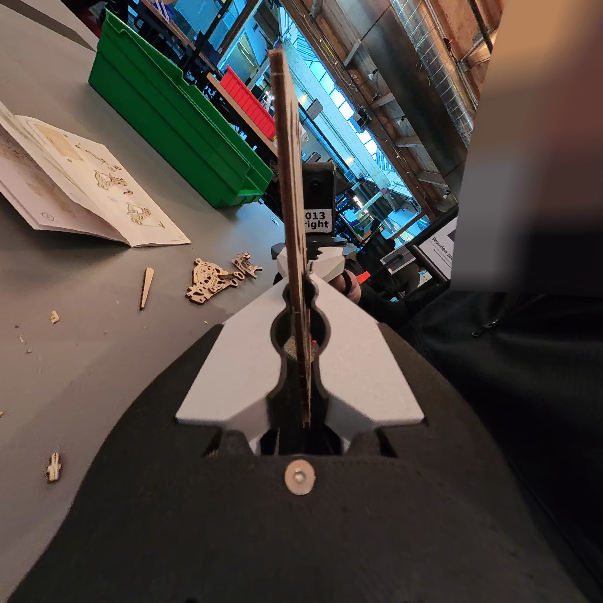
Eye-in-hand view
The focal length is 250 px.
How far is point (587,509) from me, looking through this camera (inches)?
About 5.9 inches

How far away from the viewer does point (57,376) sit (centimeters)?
About 14.1 centimeters

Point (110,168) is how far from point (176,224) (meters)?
About 0.090 meters

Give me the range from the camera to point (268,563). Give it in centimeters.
About 3.9 centimeters

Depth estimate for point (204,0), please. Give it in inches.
About 182.1 inches

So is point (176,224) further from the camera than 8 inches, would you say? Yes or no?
Yes

